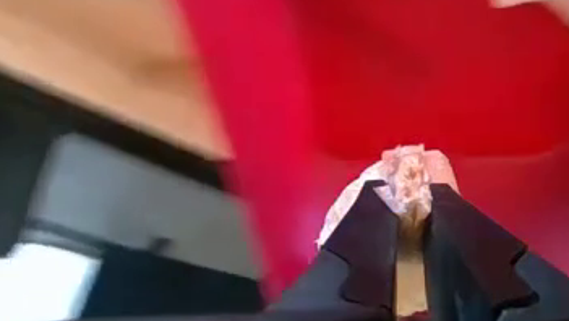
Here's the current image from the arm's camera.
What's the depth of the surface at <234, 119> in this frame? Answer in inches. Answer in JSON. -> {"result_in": 5.3}
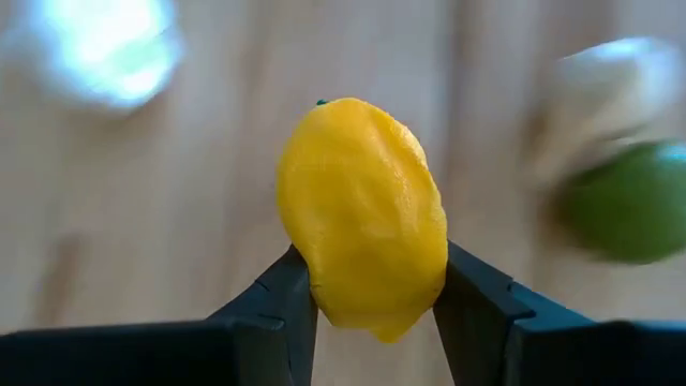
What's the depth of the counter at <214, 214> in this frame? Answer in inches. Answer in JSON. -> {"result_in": 6.4}
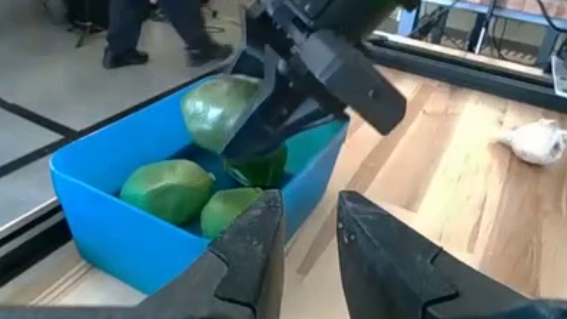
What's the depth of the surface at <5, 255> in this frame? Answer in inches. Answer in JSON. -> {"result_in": 10.2}
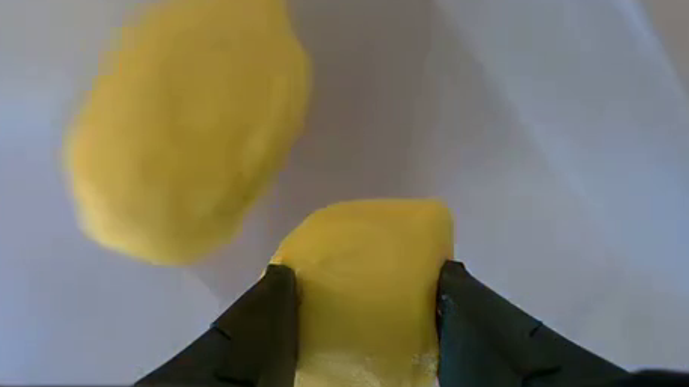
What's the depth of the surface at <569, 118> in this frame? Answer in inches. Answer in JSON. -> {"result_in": 6.0}
